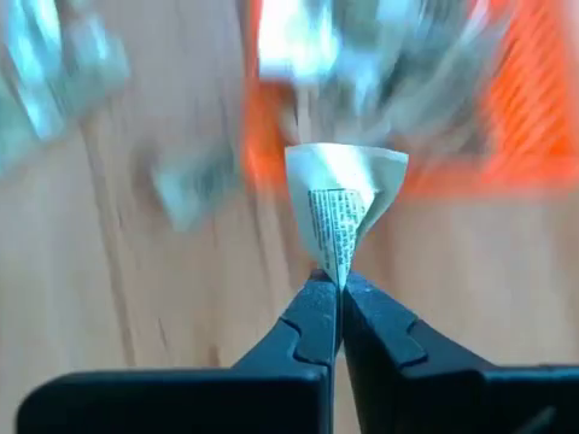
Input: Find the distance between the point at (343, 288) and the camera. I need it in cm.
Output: Approximately 9.2 centimetres
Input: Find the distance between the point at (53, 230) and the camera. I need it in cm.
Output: Approximately 21.5 centimetres
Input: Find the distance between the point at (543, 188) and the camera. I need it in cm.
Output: Approximately 19.2 centimetres
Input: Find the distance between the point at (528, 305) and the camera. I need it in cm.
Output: Approximately 18.9 centimetres
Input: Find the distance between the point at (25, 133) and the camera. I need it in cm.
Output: Approximately 21.9 centimetres
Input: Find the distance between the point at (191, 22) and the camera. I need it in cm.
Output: Approximately 21.6 centimetres
